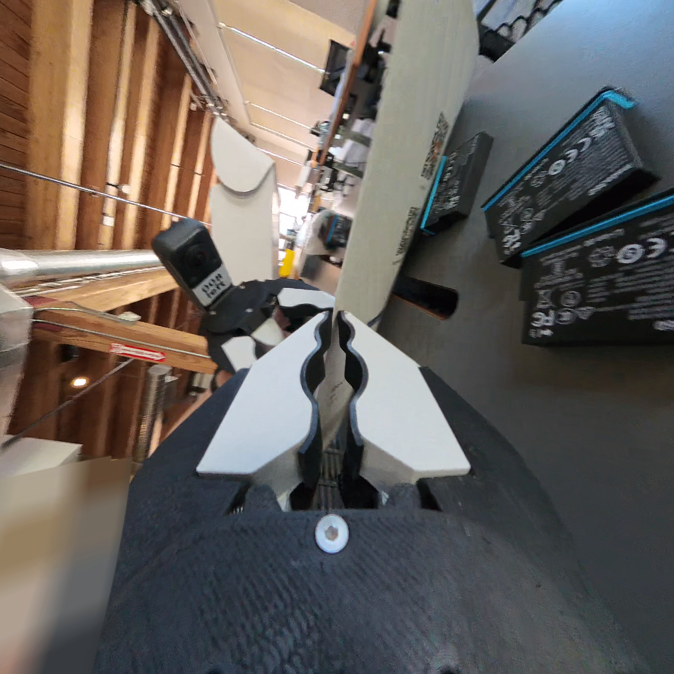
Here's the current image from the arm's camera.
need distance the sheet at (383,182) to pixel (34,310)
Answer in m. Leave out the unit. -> 3.4
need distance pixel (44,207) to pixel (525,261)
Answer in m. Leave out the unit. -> 4.3
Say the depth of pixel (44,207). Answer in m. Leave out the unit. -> 2.9
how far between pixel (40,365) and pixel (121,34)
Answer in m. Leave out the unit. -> 3.8
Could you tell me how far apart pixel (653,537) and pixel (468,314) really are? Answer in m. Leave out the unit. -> 0.1
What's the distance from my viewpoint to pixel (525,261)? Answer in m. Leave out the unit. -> 0.1
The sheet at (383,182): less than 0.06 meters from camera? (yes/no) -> no
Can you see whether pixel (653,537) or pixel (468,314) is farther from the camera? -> pixel (468,314)
